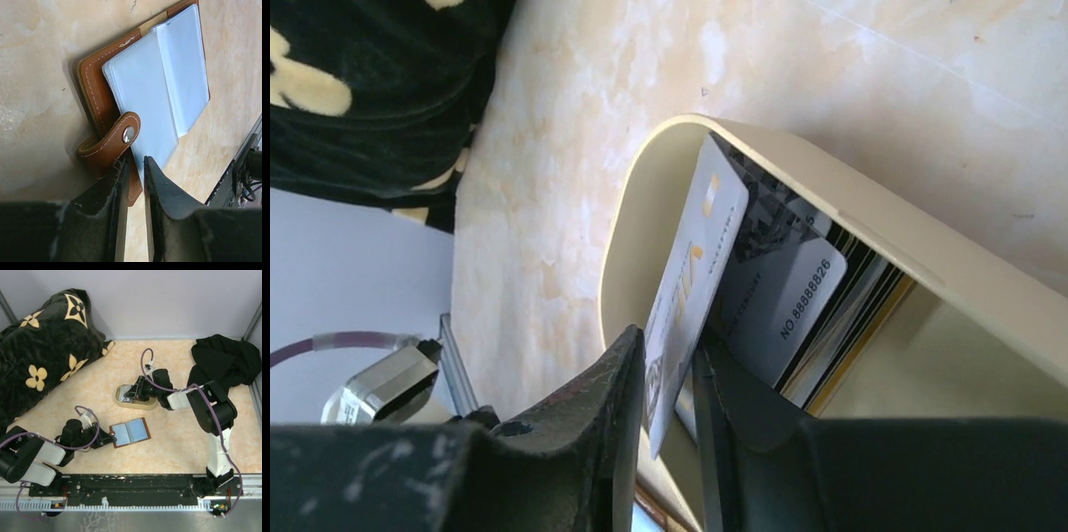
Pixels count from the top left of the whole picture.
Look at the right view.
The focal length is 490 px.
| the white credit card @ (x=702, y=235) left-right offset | right: 0.009 m |
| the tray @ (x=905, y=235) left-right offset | right: 0.048 m |
